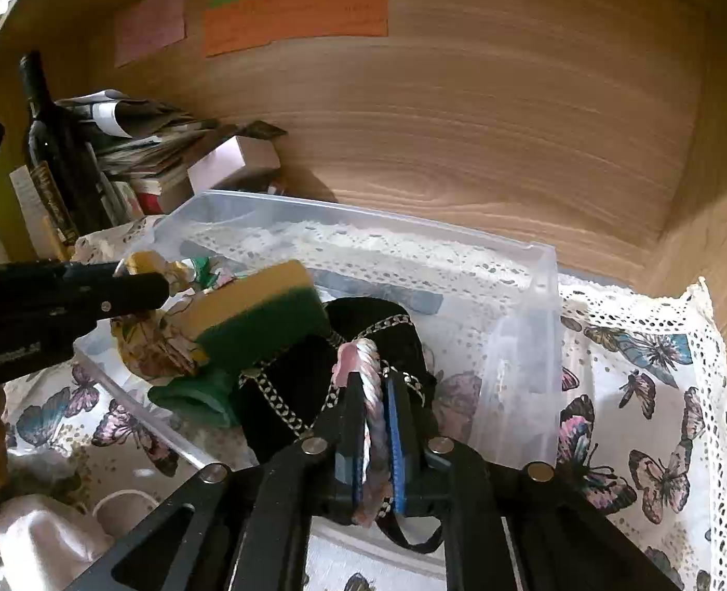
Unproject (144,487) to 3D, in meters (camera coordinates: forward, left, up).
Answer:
(0.128, 0.129, -0.109)

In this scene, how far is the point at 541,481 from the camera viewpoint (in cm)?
5.9

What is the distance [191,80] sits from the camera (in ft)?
0.912

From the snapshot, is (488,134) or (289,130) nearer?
(488,134)

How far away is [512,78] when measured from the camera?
21.1cm

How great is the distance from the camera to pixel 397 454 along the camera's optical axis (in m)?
0.075

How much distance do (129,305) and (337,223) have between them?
133mm

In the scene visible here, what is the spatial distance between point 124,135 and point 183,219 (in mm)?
144

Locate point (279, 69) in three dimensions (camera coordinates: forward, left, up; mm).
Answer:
(258, 86, 230)

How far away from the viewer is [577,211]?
0.267 metres

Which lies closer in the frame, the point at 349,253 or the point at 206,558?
the point at 206,558

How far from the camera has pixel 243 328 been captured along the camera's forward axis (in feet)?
0.472

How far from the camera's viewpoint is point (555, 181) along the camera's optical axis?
0.846 feet

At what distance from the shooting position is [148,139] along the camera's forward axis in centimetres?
23.0

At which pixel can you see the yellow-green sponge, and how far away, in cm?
(261,315), 14.5 cm

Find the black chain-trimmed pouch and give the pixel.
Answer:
(287,377)

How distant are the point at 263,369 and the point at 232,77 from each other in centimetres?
31.4

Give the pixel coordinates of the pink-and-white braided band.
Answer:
[370, 377]

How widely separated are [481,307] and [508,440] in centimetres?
10.3

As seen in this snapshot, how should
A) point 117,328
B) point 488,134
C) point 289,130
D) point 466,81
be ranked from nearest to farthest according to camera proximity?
point 117,328 < point 466,81 < point 488,134 < point 289,130
